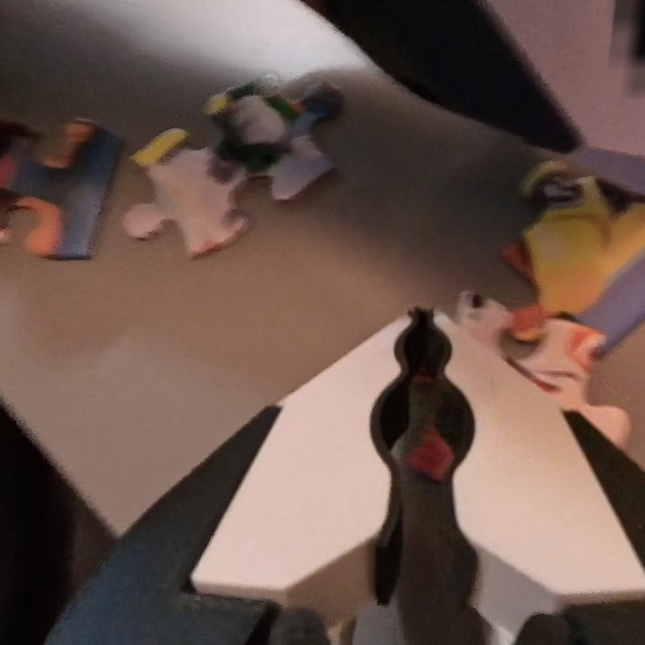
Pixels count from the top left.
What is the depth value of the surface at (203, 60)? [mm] 195 millimetres
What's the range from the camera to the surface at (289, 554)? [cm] 6.8 centimetres
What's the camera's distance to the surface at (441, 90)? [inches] 3.1 inches
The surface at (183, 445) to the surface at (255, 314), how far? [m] 0.048 metres
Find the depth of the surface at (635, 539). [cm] 6.0 centimetres
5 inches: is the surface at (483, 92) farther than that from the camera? no
